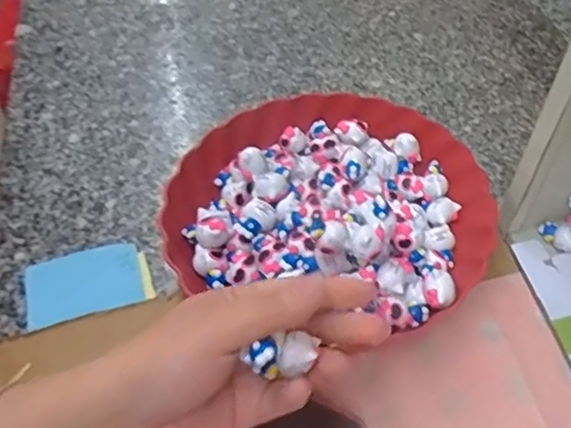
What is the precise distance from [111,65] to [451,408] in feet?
1.513

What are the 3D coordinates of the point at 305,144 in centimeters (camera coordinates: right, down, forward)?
(1.9, -6.1, 52.3)

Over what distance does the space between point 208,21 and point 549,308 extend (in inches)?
18.60

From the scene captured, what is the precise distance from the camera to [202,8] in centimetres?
68.9

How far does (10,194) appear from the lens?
528 millimetres

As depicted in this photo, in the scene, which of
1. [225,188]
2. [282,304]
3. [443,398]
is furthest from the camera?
[225,188]

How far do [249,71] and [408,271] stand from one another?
29.4 centimetres

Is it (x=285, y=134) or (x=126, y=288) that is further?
(x=285, y=134)

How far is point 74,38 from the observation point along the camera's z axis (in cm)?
65.2

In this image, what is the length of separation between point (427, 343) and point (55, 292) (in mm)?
269

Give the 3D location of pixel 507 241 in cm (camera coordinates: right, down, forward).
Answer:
(18.0, 2.3, 46.5)

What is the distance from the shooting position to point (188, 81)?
0.612 metres

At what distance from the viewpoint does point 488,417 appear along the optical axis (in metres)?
0.386

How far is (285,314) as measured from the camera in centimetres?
29.4

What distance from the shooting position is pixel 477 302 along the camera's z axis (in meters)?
0.438

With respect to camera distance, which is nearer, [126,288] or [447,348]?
[447,348]

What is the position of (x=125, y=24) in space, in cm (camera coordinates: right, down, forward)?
(-17.1, -20.9, 67.2)

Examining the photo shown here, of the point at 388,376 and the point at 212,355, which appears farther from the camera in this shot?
the point at 388,376

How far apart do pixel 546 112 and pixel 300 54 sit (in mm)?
328

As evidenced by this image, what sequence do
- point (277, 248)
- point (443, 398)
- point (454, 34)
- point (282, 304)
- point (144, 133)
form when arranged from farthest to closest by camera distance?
point (454, 34) > point (144, 133) > point (277, 248) > point (443, 398) > point (282, 304)

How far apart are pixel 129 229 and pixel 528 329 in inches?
12.54

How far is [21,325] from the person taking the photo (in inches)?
18.12

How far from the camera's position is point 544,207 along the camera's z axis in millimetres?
455
